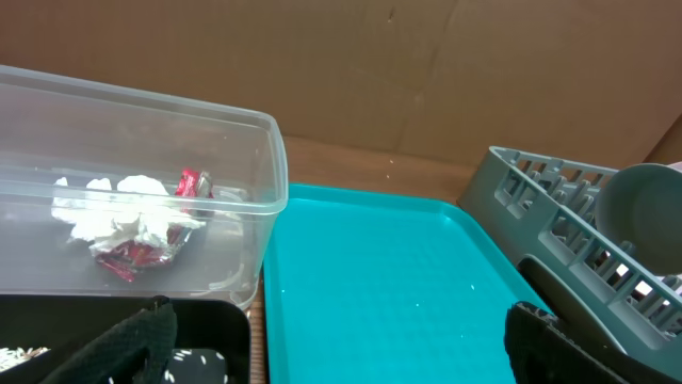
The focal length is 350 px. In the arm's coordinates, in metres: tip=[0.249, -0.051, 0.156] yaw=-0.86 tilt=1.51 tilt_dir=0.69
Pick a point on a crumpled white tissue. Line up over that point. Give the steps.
Crumpled white tissue: at (123, 208)
Where the gripper would land: below the image
Gap right in the image ≈ -0.119 m
Gap up in the image ≈ 0.113 m
Image right, in the arm's axes = (cos(yaw), sin(yaw)) = (cos(-0.86), sin(-0.86)) = (0.652, -0.758)
Image up, in the arm's axes = (-sin(yaw), cos(yaw)) = (0.758, 0.652)
Move = gap right × image right + gap up × image up = -0.119 × (0.652, -0.758) + 0.113 × (0.758, 0.652) = (0.008, 0.164) m
New position = tip + move = (0.249, -0.051) + (0.008, 0.164) = (0.257, 0.113) m
Length of the move = √(0.008² + 0.164²) = 0.164 m
Already lined up (within 0.02 m)? 0.164 ≥ 0.02, so no
